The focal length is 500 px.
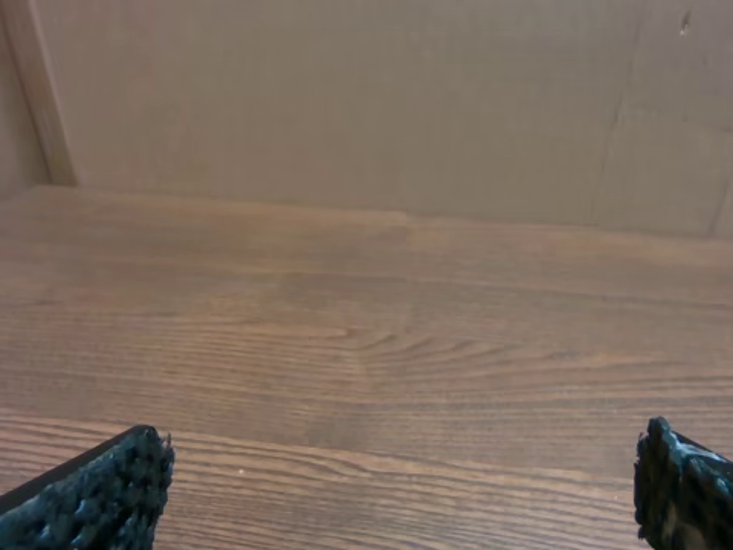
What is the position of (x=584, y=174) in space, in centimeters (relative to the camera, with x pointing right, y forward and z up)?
(25.6, 56.4, 11.8)

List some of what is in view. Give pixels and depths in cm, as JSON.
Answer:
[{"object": "cardboard wall", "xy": [406, 107], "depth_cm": 56.7}]

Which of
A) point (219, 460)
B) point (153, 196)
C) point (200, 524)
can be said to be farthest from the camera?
point (153, 196)

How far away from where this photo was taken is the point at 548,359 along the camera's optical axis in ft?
1.225

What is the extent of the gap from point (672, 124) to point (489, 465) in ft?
1.474

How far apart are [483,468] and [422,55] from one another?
0.434 meters

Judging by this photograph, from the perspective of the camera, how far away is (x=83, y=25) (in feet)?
1.953

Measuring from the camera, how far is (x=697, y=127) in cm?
51.7

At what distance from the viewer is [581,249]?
53.7cm

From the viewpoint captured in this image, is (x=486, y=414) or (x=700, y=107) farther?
(x=700, y=107)

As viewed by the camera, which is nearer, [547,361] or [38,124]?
[547,361]

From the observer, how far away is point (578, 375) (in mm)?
359

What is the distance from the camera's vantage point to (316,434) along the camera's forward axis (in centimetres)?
31.5

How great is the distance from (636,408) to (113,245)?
1.695 ft

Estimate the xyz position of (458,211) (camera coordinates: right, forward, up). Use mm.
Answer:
(116, 613, 79)

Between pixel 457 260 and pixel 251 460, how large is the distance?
296 mm

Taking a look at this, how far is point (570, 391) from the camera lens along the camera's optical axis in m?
0.343

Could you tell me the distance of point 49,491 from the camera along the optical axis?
7.1 centimetres
